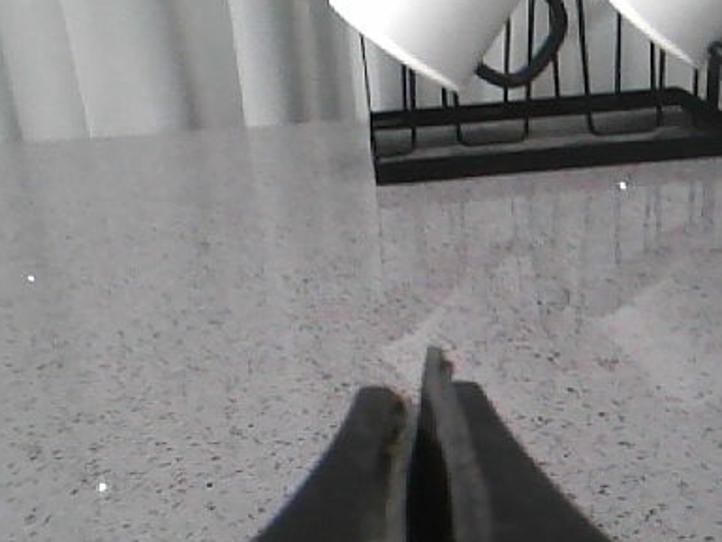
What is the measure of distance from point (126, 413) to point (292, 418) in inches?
2.37

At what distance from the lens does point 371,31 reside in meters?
0.484

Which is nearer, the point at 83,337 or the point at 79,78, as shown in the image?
the point at 83,337

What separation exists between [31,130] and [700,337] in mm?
558

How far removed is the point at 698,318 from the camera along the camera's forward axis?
357 millimetres

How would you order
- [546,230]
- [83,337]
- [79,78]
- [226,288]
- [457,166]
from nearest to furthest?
[83,337] < [226,288] < [546,230] < [457,166] < [79,78]

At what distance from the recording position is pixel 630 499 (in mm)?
261

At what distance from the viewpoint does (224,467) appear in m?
0.295

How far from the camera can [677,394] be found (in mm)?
309

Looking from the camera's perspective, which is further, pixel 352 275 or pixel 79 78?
pixel 79 78

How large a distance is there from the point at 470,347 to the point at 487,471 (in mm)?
266

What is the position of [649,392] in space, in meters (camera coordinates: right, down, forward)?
(0.098, 0.041, 0.312)

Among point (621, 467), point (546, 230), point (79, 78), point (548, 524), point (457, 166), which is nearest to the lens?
point (548, 524)

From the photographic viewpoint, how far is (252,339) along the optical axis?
37.5 cm

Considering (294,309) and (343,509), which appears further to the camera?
(294,309)

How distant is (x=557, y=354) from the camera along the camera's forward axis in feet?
1.117

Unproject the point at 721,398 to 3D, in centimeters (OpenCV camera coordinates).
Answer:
(11.9, 4.2, 30.4)

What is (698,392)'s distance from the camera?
1.013ft

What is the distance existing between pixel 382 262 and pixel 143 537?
0.203m

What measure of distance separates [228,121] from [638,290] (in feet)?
1.422

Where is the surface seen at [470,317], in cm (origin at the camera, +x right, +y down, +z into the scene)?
(4.5, 1.9, 37.7)

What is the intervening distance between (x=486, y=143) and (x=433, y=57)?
11.6 centimetres

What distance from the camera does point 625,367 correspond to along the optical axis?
32.8 centimetres
